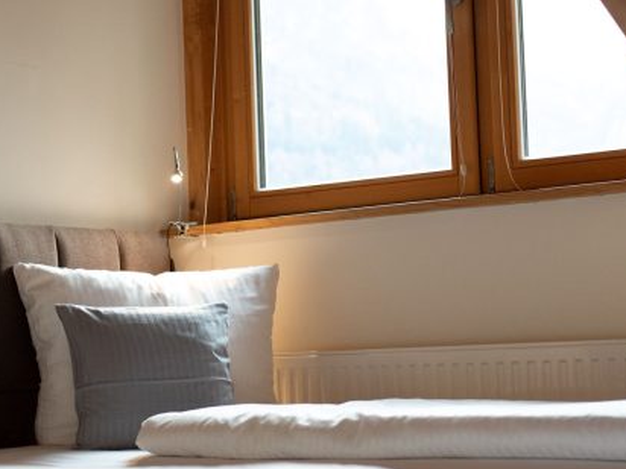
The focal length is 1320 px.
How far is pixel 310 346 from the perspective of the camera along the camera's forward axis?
3.69 m

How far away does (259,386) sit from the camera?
10.8 feet

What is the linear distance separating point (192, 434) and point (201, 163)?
1834 millimetres

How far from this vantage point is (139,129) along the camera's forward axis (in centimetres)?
385

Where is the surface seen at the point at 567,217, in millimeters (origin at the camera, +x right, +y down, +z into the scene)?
(621, -40, 3279)

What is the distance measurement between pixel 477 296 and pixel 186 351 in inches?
33.0

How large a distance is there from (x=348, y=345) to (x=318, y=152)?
619mm

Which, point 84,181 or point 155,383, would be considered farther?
point 84,181

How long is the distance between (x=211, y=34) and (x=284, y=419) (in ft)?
6.91

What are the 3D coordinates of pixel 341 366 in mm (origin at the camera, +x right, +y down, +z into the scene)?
(74, 354, 3535)

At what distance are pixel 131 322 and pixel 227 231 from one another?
3.05 feet

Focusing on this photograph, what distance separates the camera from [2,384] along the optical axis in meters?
3.16

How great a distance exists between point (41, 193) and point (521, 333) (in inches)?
51.9

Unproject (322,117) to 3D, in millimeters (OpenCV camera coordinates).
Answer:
(27, -343, 3899)

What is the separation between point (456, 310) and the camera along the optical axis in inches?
135

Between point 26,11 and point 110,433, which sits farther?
point 26,11

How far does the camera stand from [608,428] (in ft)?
6.18

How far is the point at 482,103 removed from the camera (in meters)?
3.57

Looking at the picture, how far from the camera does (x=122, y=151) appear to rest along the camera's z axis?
3.79m

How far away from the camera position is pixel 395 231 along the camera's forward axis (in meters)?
3.56
